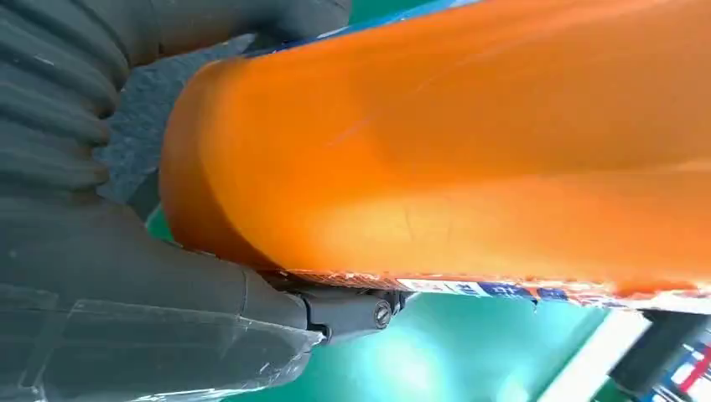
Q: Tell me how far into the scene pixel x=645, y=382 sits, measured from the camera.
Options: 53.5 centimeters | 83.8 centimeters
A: 83.8 centimeters
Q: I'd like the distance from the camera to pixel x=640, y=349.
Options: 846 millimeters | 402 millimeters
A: 846 millimeters
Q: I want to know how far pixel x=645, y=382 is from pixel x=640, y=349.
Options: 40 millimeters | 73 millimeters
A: 73 millimeters
